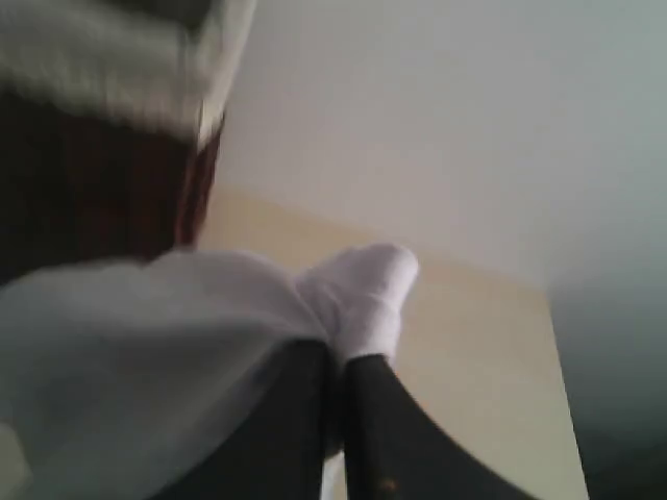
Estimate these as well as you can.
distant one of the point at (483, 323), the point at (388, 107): The point at (483, 323).
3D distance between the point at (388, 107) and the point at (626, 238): 16 inches.
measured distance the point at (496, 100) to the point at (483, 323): 13 inches.
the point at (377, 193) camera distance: 29 inches.
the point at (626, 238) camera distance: 29 inches.
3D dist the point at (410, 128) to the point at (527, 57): 6 inches.
